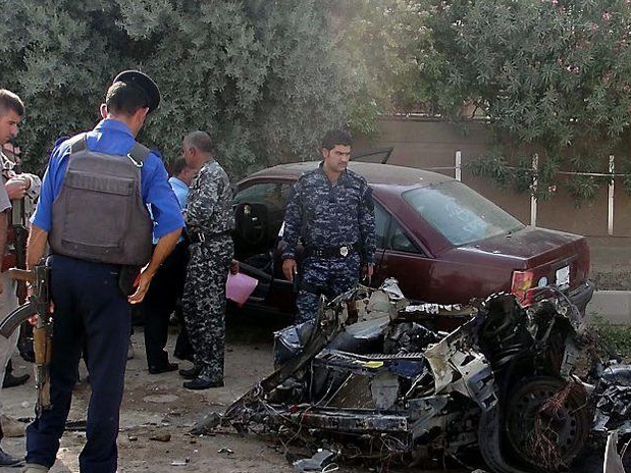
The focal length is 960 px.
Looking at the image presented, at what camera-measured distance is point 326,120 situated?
33.8 ft

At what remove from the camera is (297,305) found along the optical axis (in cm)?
684

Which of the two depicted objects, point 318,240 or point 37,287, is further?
point 318,240

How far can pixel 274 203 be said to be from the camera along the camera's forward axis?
787 cm

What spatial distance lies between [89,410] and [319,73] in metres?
6.19

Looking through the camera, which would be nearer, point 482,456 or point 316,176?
point 482,456

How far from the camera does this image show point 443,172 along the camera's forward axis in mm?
11301

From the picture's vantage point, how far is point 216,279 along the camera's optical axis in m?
6.96

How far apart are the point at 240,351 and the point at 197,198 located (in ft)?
6.36

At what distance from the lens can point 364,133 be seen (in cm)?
1120

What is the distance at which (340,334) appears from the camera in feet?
18.5

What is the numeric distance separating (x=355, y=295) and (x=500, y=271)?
4.37 ft

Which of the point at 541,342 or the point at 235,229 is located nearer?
the point at 541,342

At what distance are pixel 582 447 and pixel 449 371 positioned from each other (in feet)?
3.05

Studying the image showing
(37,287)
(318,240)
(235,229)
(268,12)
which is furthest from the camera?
(268,12)

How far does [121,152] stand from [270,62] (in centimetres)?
555

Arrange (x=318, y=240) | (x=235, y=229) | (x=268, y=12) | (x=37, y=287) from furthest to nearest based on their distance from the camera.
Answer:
(x=268, y=12) > (x=235, y=229) > (x=318, y=240) > (x=37, y=287)

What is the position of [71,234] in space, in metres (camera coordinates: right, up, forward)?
(-1.08, 0.01, 4.38)

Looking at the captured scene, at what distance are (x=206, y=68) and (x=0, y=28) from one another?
2088 mm

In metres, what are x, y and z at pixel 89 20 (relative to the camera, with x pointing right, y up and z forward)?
(-2.26, 2.16, 9.88)

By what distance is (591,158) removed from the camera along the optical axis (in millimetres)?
10991

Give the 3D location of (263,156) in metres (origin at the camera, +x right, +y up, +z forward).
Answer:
(-0.55, 0.86, 10.43)

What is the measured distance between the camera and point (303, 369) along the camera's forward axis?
557cm
